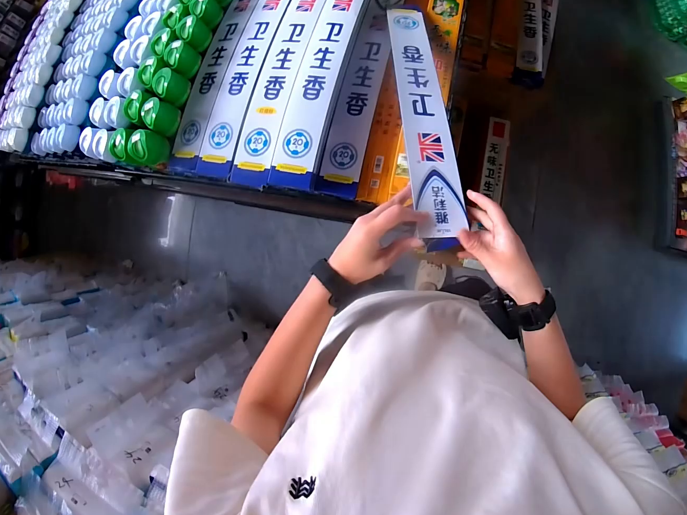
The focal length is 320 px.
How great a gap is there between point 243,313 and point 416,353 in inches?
50.29

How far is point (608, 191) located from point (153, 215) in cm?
253.2

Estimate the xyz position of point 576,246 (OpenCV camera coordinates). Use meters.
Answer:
(1.132, -0.051, 1.283)

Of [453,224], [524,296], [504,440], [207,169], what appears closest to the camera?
[504,440]

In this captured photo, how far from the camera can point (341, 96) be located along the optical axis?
1.748 feet

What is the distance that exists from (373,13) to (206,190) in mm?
573

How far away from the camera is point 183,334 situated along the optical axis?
95.8 centimetres

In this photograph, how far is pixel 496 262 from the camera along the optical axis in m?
0.328

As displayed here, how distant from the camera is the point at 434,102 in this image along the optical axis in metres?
0.427

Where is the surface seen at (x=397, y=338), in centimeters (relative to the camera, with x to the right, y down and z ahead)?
(5.3, 8.2, 31.7)

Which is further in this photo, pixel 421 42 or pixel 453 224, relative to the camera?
pixel 421 42

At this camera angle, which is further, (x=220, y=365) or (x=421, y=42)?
(x=220, y=365)

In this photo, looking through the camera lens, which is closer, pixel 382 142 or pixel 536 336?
pixel 536 336

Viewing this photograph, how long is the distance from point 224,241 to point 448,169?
4.314ft

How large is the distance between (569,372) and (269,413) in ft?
1.197

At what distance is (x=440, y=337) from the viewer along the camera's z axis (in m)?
0.346

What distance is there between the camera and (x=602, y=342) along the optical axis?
49.77 inches

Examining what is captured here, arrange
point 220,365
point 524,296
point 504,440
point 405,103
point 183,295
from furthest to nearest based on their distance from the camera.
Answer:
1. point 183,295
2. point 220,365
3. point 405,103
4. point 524,296
5. point 504,440

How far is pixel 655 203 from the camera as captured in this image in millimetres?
1094

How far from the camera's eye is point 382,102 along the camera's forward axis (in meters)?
0.551

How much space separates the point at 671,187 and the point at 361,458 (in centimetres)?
191.9

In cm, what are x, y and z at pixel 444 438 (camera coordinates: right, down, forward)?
(6.3, 12.4, 18.6)

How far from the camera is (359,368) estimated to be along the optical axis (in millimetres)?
276
